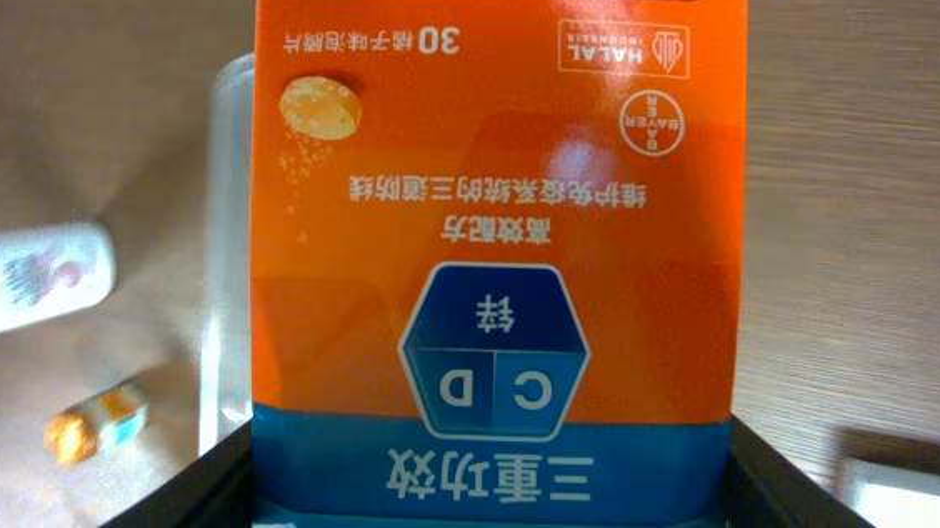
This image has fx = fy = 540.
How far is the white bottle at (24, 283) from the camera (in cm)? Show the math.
True size ≈ 6.4 cm
Edge pixels: (18, 230), (30, 322)
Size in pixels = √((30 - 18)² + (322 - 230)²) = 93 px
Depth = focal length · true size / size in pixels = 540 · 6.4 / 93 = 37.2 cm
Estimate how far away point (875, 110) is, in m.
0.262
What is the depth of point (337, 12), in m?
0.067
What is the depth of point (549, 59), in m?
0.067
